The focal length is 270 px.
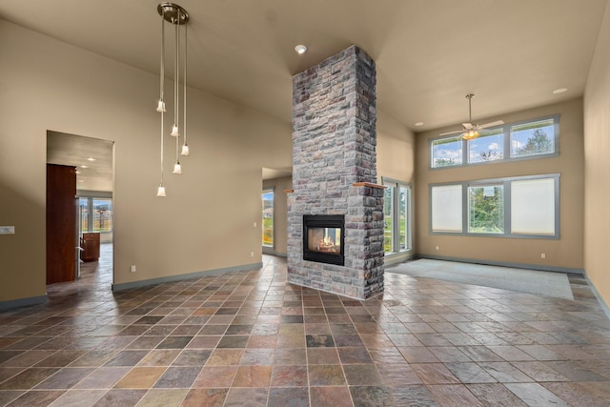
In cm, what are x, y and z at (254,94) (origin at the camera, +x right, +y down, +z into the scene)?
(-109, -232, 566)

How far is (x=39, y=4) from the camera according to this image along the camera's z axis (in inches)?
127

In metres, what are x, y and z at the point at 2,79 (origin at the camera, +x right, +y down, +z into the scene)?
(-4.03, -1.65, 3.54)

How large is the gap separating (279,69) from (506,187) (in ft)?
20.9

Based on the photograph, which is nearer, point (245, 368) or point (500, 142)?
point (245, 368)

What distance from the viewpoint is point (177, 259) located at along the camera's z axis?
5117 mm

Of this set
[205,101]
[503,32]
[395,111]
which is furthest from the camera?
[395,111]

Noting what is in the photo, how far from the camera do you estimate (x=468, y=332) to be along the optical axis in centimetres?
291

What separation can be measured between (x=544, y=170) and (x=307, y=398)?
7.62m

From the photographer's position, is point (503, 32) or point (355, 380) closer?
point (355, 380)

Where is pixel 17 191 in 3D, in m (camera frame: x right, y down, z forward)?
(-3.94, -0.17, 3.64)

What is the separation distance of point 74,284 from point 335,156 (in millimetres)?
5298

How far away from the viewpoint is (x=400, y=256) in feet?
25.0

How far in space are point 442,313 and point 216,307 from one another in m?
3.02

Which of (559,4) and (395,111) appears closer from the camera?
(559,4)

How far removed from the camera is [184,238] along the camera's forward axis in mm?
5223

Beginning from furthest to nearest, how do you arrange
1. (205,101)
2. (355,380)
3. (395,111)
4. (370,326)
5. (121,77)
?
1. (395,111)
2. (205,101)
3. (121,77)
4. (370,326)
5. (355,380)

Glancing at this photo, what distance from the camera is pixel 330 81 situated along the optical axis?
14.3ft

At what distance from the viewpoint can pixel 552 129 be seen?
6336 mm

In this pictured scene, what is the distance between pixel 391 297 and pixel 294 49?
410cm

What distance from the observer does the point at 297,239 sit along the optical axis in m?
4.76

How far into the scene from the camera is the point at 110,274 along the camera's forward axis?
19.1 feet

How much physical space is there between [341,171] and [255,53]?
2303mm
